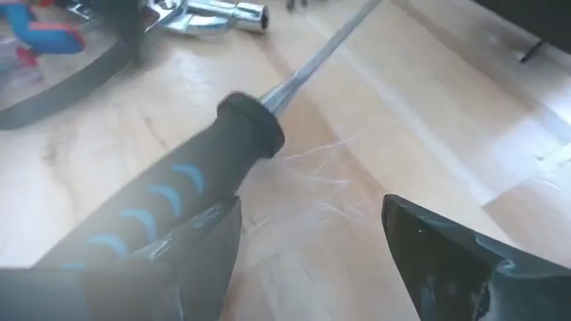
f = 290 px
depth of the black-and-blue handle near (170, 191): 9.2 centimetres
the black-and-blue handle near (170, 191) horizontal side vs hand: left
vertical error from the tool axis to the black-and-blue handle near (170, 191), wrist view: up 1.4 centimetres
